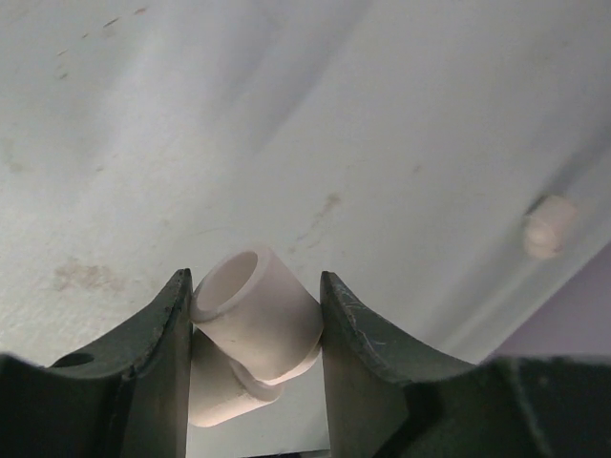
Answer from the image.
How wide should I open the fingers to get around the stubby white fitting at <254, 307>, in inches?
1.3
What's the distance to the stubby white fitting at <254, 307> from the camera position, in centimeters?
12.2
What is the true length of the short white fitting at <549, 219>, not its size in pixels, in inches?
2.7
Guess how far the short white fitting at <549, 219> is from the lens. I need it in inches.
15.7
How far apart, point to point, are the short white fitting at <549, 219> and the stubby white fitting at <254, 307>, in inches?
15.5
